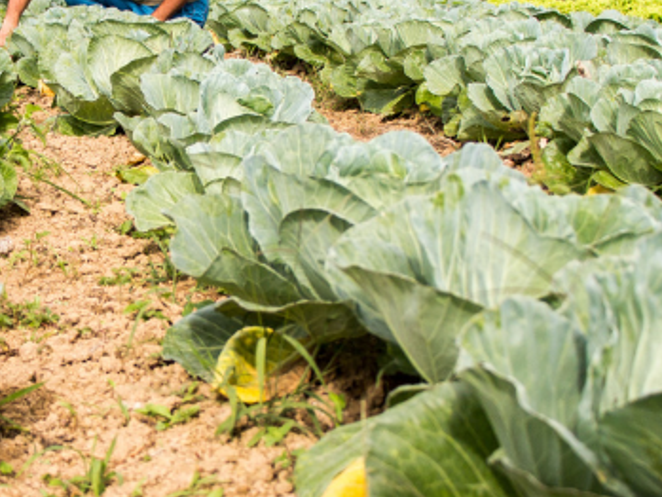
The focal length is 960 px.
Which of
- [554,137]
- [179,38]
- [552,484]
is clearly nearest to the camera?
[552,484]

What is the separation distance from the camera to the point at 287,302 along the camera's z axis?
2.34m

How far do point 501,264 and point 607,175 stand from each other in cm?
227

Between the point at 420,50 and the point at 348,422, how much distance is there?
11.8 ft

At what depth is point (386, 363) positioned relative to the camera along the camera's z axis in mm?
2244

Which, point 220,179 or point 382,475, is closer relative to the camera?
point 382,475

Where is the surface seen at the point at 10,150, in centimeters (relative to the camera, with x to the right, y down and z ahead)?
(-154, -47, 446)

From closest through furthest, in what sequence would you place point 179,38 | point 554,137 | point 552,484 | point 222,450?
point 552,484, point 222,450, point 554,137, point 179,38

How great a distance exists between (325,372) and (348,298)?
42cm

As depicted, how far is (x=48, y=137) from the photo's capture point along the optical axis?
531 cm

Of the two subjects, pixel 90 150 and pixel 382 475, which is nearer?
pixel 382 475

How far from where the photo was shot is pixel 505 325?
1417 millimetres

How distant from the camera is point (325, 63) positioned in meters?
6.62

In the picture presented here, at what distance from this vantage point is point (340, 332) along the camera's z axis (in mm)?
2285

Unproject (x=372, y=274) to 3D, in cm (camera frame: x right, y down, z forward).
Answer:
(7, 5, 169)

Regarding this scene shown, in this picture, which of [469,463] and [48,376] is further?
[48,376]

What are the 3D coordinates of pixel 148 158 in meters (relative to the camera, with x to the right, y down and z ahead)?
(-0.84, -0.42, 4.37)

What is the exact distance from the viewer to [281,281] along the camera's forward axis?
229 centimetres

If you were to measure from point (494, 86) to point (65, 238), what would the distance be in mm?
2114

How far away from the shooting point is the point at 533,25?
5.51 m

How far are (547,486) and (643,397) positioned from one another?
16 centimetres

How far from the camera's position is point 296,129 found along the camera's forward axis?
251cm

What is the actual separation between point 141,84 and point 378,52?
68.9 inches
